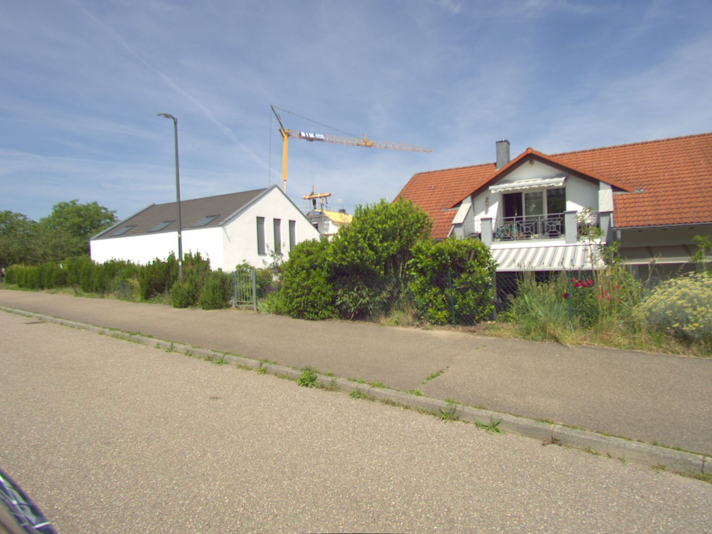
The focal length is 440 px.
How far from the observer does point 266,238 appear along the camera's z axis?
28.0 metres

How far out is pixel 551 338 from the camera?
7026 millimetres

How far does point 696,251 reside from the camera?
11.9 m

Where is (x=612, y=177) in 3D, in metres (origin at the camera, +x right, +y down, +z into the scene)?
(9.72, -3.28, 16.80)

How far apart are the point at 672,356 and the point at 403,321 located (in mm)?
4711

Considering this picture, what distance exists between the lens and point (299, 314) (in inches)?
419

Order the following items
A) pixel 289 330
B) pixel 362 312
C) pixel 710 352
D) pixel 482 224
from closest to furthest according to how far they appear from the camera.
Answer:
1. pixel 710 352
2. pixel 289 330
3. pixel 362 312
4. pixel 482 224

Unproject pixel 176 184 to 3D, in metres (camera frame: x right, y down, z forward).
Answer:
(-5.90, -2.64, 14.64)

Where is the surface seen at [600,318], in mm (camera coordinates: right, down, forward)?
(4037, 833, 7307)

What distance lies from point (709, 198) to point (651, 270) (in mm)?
2685

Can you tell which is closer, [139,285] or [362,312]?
[362,312]

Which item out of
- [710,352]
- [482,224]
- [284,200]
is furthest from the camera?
[284,200]

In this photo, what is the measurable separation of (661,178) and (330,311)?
13.3m

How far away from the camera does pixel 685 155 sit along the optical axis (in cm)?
1663

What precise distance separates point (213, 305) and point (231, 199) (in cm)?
1806

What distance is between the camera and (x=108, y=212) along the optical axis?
48893 mm

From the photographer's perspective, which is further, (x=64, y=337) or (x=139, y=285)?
(x=139, y=285)

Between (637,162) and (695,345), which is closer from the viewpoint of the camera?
(695,345)

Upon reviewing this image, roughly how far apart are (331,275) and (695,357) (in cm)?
685

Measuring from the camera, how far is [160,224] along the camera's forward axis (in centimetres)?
2969

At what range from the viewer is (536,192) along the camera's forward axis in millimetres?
17419

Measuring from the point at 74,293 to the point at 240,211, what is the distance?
31.2 ft

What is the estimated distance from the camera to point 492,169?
21.1 metres
